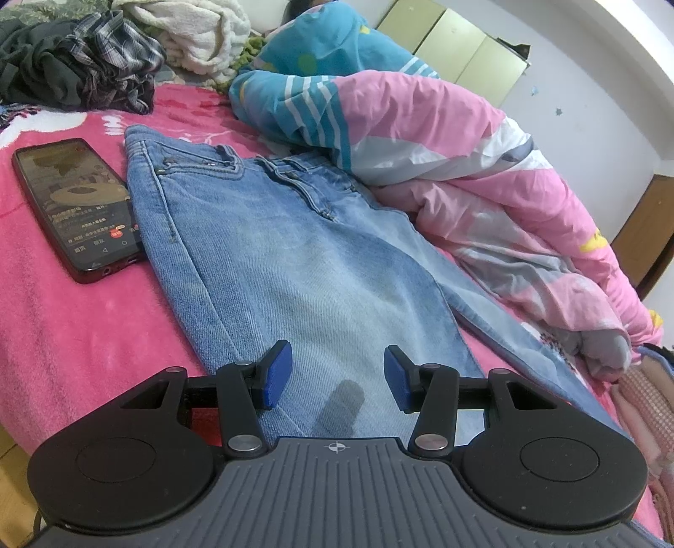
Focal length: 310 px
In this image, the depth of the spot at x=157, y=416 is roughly 6 cm.
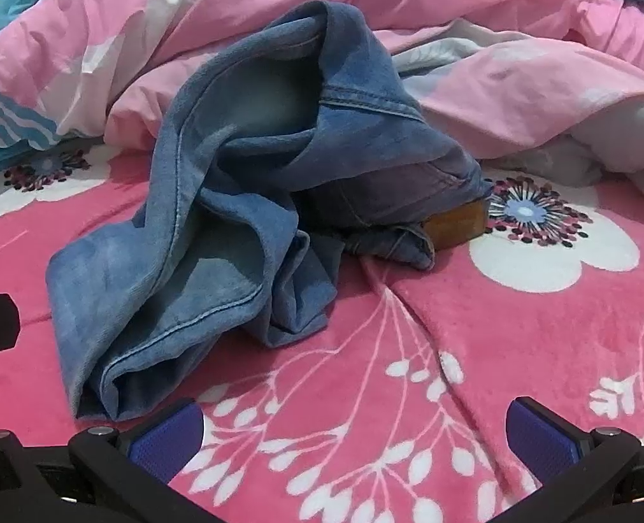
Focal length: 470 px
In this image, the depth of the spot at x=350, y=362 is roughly 29 cm.
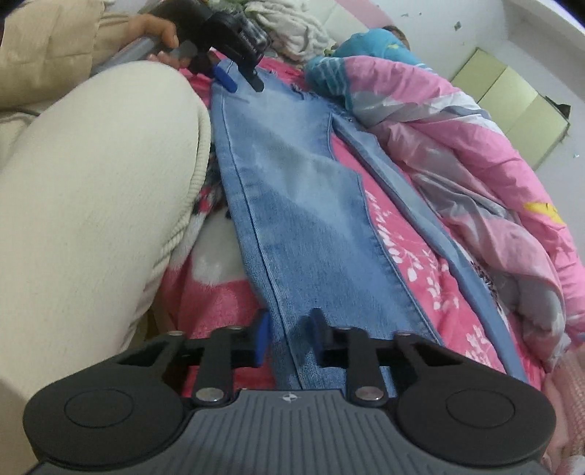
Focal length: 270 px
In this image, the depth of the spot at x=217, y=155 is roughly 22 cm.
